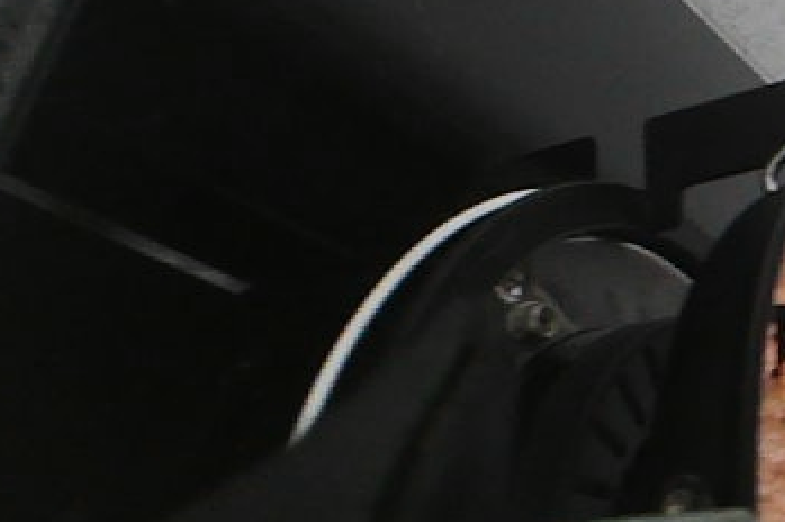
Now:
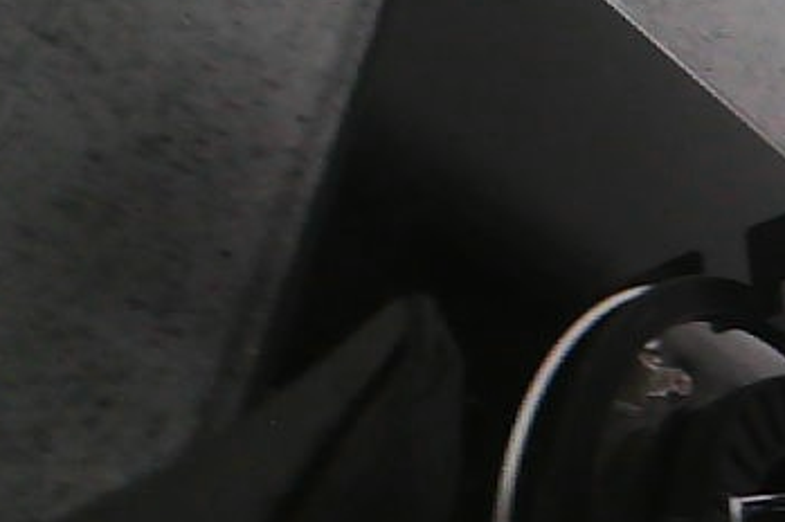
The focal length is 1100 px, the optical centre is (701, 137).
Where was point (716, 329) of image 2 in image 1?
[600, 243]
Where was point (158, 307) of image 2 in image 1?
out of view
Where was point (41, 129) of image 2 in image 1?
out of view
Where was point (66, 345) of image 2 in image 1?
out of view
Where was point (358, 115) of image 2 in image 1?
out of view
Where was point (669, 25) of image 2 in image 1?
out of view
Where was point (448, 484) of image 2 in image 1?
on the gripper
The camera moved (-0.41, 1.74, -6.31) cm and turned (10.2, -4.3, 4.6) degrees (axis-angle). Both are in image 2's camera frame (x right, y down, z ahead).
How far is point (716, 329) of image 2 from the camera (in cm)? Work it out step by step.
Match in image 1: (600, 243)
Lens distortion: small
Corrected for the turn = (600, 243) rotated by (-10.2, 4.3, -4.6) degrees = (698, 450)
Parallax in y = 450 - 329 = 121 px
Pixels from centre = 450 - 137 = 313 px
Depth = (focal length * move down - pixels from centre * move ahead) / parallax = (1100 * 1.74 - 313 * (-6.31)) / 121 = (1914 - (-1975.03)) / 121 = 3889.03 / 121 = 32.1 cm
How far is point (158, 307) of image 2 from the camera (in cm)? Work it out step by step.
Match in image 1: out of view, so can't triangulate
Estimated depth ~ 20.8 cm
